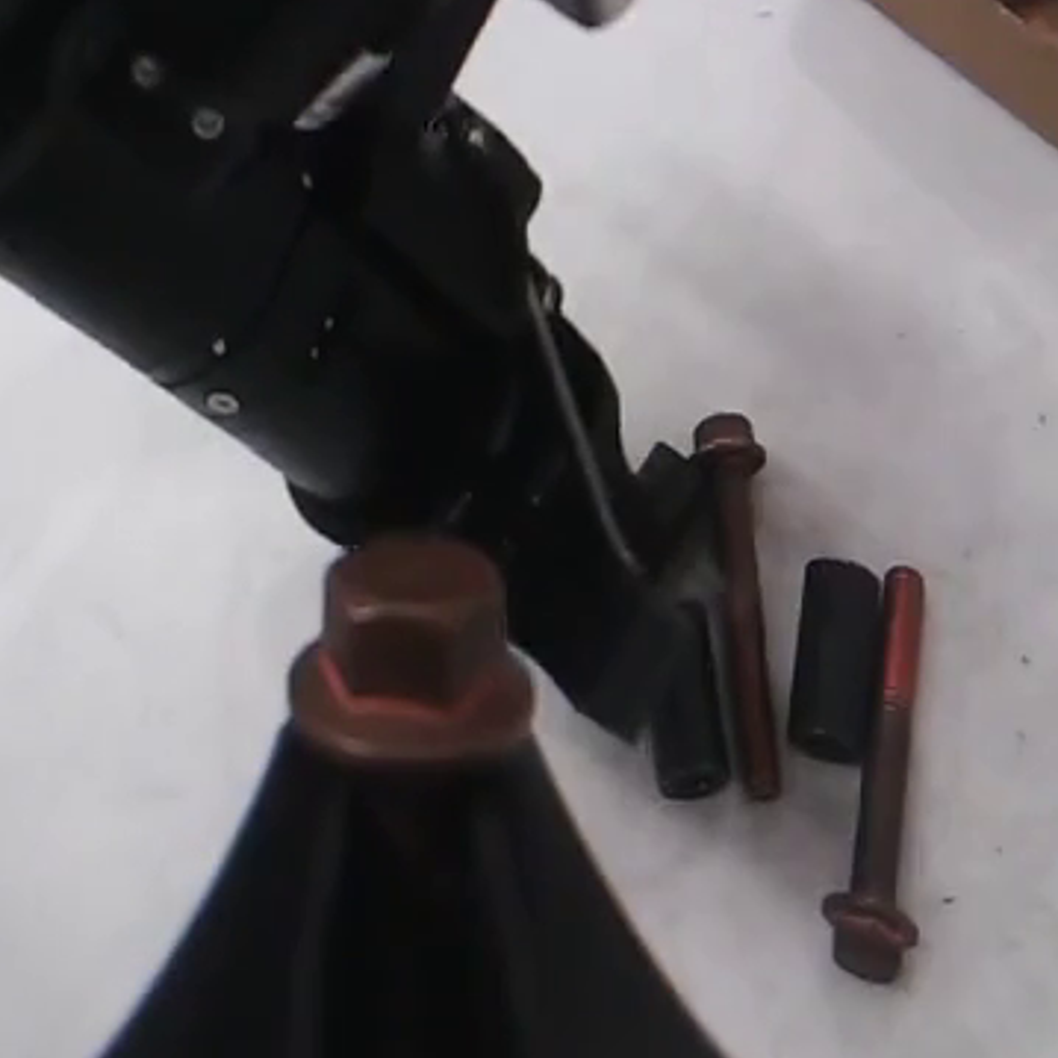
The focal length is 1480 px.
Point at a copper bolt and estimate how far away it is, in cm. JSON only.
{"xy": [729, 452], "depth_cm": 34.7}
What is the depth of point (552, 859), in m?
0.100
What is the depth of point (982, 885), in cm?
30.2
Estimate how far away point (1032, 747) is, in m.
0.309
